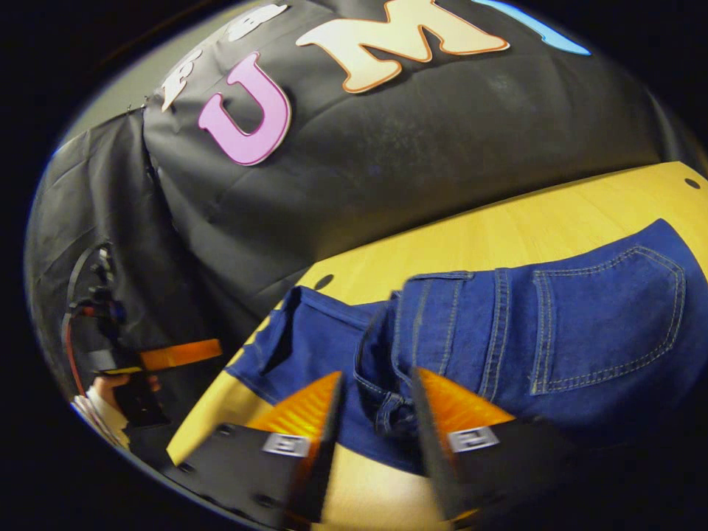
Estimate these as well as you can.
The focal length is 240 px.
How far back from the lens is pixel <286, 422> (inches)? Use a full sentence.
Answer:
In camera coordinates, pixel <286, 422> has a depth of 3.0 in.
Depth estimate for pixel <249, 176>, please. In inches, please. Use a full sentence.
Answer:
Along the camera's viewing axis, pixel <249, 176> is 20.0 in out.
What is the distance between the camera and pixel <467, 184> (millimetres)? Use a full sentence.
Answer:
Along the camera's viewing axis, pixel <467, 184> is 369 mm out.
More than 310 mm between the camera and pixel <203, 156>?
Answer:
yes
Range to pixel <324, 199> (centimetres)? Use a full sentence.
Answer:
Along the camera's viewing axis, pixel <324, 199> is 49.4 cm out.
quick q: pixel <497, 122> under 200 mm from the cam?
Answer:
no
